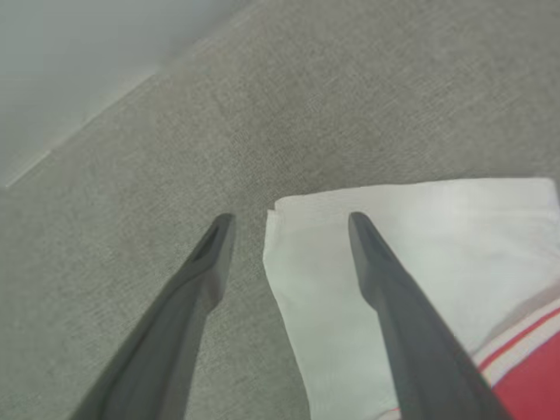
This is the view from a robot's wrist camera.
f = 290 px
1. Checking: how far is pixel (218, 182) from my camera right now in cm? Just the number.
15.7
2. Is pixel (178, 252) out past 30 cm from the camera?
no
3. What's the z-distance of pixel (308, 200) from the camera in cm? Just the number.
14.9
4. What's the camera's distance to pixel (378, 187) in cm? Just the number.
14.4
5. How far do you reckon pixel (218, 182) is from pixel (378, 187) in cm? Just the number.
8.5
